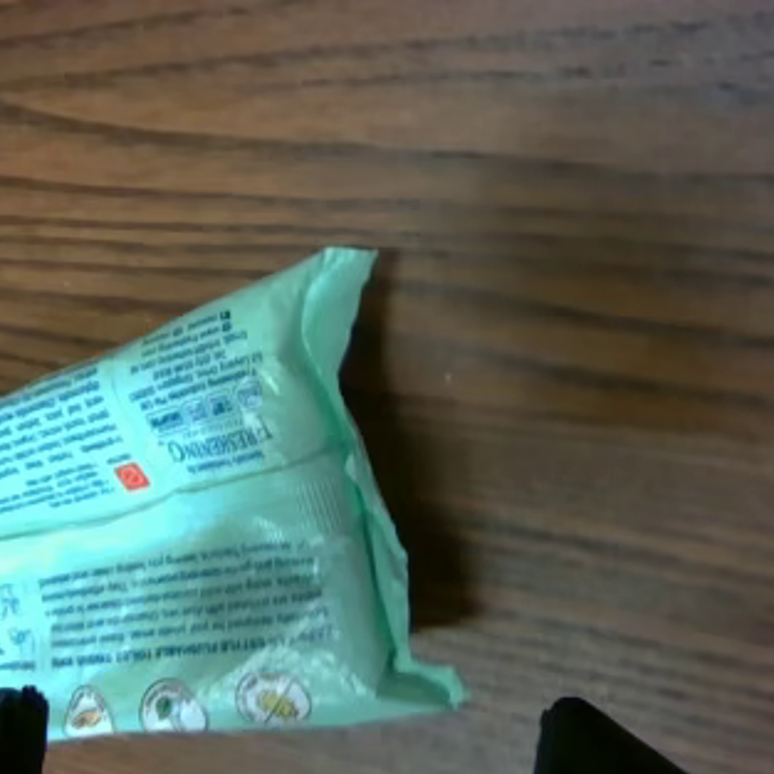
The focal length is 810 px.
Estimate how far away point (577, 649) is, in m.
0.144
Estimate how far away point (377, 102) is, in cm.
13.3
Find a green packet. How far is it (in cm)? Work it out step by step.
Position in the image: (129, 523)
Opposite edges: (99, 357), (177, 730)
Size in the image = √((177 − 99)² + (730 − 357)²) = 381 px
True size ≈ 6.7 cm
Depth = focal length × true size / size in the image = 810 × 6.7 / 381 = 14.2 cm
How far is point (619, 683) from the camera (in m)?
0.143
